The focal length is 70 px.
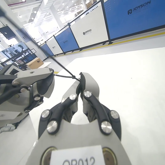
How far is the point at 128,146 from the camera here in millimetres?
158

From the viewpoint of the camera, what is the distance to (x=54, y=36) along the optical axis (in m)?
2.904

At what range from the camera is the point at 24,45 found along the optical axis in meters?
3.045

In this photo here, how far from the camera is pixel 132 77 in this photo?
0.867ft

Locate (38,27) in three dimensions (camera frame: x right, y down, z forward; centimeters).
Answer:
(-269.6, -342.5, 413.6)

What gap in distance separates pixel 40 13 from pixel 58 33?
2.661 metres

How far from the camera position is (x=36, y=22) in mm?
4028

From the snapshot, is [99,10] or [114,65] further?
[99,10]

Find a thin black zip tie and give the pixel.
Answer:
(43, 50)

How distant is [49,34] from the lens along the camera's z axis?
4.301 m

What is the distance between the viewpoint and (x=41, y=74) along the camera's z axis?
0.111 m

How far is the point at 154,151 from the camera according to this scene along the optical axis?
13.7 cm

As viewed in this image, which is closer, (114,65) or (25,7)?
(114,65)

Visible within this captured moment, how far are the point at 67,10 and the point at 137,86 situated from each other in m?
5.706

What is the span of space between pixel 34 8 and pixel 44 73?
601.0cm

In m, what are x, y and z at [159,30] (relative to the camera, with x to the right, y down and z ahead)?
(1.532, -1.041, 1.236)

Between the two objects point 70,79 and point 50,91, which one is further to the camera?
point 70,79

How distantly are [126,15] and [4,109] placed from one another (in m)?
2.144
